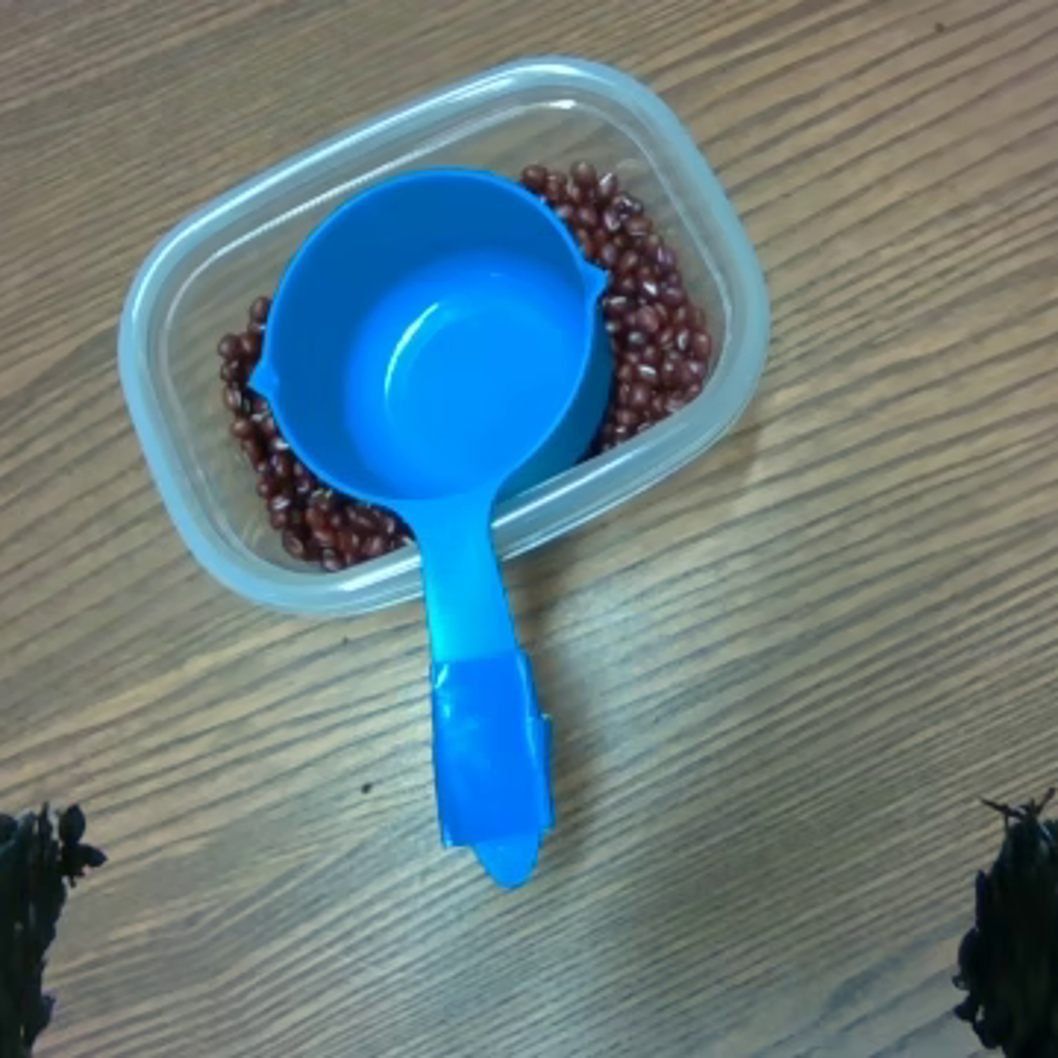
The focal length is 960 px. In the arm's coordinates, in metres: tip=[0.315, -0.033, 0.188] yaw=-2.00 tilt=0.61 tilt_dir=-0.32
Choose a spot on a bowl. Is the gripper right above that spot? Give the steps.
Bowl: pixel (548, 113)
Going straight down, the gripper lands at: (581, 753)
Gap right in the image ~ -0.007 m
Gap up in the image ~ 0.173 m
Image right, in the arm's axes = (cos(yaw), sin(yaw)) = (cos(-2.00), sin(-2.00)) = (-0.416, -0.909)
Image up, in the arm's axes = (-sin(yaw), cos(yaw)) = (0.909, -0.416)
Move = gap right * image right + gap up * image up = -0.007 * (-0.416, -0.909) + 0.173 * (0.909, -0.416) = (0.160, -0.066) m
Target = tip + move = (0.315, -0.033) + (0.160, -0.066) = (0.475, -0.099) m
Distance to move = sqrt(0.160**2 + (-0.066)**2) = 0.173 m
Lined up (within 0.02 m)? 0.173 >= 0.02, so no
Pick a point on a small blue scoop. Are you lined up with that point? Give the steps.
Small blue scoop: pixel (430, 380)
Going straight down, the gripper lands at: (581, 753)
Gap right in the image ~ -0.044 m
Gap up in the image ~ 0.108 m
Image right, in the arm's axes = (cos(yaw), sin(yaw)) = (cos(-2.00), sin(-2.00)) = (-0.416, -0.909)
Image up, in the arm's axes = (-sin(yaw), cos(yaw)) = (0.909, -0.416)
Move = gap right * image right + gap up * image up = -0.044 * (-0.416, -0.909) + 0.108 * (0.909, -0.416) = (0.116, -0.005) m
Target = tip + move = (0.315, -0.033) + (0.116, -0.005) = (0.431, -0.038) m
Distance to move = sqrt(0.116**2 + (-0.005)**2) = 0.116 m
Lined up (within 0.02 m)? 0.116 >= 0.02, so no
